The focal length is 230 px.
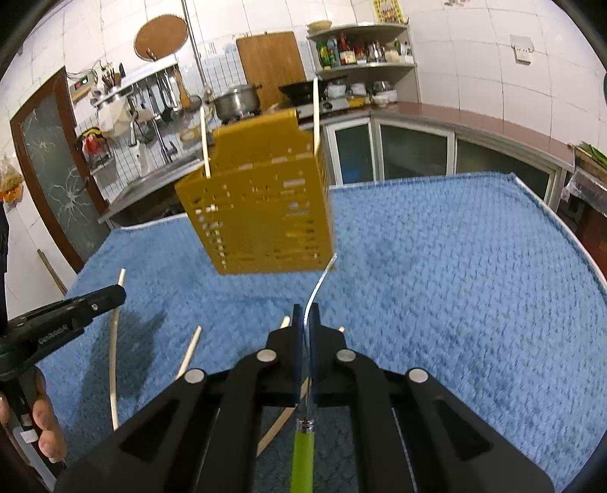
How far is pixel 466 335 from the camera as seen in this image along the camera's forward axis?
0.159m

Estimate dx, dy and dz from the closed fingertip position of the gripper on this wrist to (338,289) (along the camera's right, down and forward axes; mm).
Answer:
(34, 5, 105)

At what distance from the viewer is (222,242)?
0.833 feet

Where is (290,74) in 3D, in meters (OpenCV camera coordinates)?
(-0.098, -1.234, 1.311)

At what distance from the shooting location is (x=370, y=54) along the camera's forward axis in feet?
3.722

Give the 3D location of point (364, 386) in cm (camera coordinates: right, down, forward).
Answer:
(1.9, 4.3, 6.2)

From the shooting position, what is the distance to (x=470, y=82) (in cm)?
86.9

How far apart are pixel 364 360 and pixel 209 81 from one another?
5.442 feet

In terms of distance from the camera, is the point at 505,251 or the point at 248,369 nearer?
the point at 248,369

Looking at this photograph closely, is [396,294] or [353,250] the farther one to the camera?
[353,250]

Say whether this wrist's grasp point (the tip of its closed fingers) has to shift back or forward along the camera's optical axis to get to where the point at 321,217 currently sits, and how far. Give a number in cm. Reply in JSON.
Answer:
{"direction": "forward", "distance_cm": 9.0}

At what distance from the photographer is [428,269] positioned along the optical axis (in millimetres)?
227

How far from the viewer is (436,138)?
856 mm

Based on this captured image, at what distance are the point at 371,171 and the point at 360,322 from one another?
53.25 inches

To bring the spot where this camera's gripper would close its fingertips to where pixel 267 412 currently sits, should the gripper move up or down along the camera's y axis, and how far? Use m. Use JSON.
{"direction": "down", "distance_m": 0.091}

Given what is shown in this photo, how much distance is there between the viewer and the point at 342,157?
1226mm

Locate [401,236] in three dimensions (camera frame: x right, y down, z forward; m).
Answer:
(0.123, -0.016, 0.277)

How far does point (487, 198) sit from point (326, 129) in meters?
0.975

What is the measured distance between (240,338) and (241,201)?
133mm

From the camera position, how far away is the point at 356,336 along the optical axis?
189mm

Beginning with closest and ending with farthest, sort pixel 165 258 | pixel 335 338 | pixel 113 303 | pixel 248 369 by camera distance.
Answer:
pixel 248 369 < pixel 335 338 < pixel 113 303 < pixel 165 258

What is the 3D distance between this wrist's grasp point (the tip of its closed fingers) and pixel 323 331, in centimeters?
3.1

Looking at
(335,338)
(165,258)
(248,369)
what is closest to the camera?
(248,369)

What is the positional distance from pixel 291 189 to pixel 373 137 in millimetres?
1260

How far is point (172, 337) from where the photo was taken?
22.0 centimetres

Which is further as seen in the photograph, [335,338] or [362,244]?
[362,244]

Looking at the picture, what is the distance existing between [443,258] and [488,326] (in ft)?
0.324
